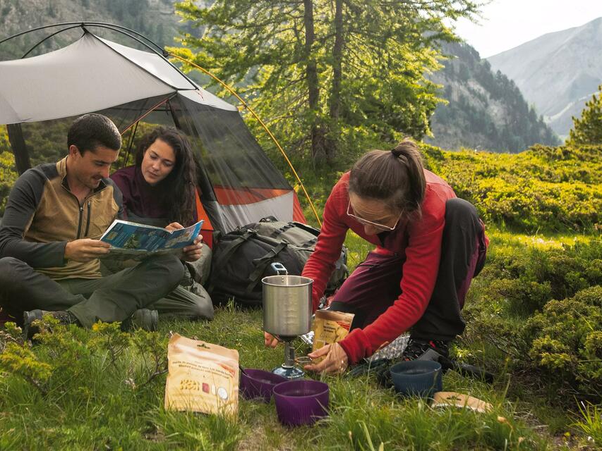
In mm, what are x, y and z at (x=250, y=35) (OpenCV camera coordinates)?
(-825, -3035, 10746)

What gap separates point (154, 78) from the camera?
4744mm

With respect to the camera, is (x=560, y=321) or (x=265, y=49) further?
(x=265, y=49)

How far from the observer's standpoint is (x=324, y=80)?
36.3ft

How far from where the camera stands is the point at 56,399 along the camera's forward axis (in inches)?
100.0

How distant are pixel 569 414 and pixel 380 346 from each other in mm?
778

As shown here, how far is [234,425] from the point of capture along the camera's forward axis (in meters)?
2.42

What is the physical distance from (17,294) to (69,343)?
1.05 metres

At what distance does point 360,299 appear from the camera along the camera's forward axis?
11.7 feet

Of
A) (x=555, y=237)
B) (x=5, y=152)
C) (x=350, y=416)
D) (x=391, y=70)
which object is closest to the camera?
(x=350, y=416)

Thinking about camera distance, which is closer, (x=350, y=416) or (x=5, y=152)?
(x=350, y=416)

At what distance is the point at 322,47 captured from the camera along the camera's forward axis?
33.6 feet

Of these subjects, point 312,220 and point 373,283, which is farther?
point 312,220

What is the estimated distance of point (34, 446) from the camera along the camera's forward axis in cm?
220

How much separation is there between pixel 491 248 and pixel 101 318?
15.8 feet

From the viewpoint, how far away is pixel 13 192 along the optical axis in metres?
3.61

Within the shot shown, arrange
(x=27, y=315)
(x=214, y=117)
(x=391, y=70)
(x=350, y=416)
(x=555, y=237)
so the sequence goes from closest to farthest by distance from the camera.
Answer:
(x=350, y=416)
(x=27, y=315)
(x=214, y=117)
(x=555, y=237)
(x=391, y=70)

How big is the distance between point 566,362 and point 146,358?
1734 millimetres

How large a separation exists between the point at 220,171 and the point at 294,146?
618 cm

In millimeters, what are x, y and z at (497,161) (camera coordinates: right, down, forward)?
(3811, -1264, 14045)

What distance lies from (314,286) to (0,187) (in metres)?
2.44

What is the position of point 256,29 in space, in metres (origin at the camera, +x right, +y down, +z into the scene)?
(-0.73, -3.12, 10.73)

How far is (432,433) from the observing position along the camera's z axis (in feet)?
7.88
